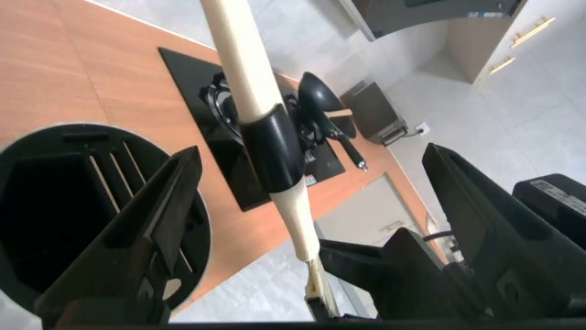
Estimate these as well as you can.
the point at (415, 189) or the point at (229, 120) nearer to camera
the point at (229, 120)
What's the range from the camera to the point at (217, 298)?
approx. 47.2 inches
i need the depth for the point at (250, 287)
approx. 52.9 inches
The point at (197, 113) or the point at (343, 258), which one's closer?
the point at (343, 258)
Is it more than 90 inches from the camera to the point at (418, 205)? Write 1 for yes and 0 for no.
0
